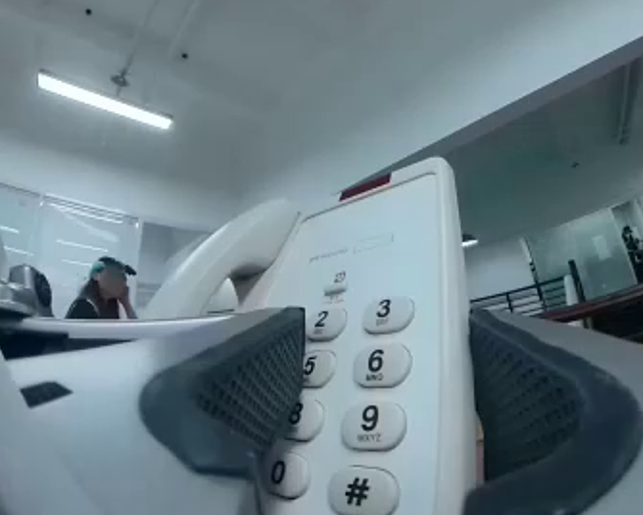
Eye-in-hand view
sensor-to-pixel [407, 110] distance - 185 centimeters
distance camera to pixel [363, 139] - 219 centimeters
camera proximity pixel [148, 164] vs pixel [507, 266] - pixel [148, 164]
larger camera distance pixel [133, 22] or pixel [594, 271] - pixel [594, 271]
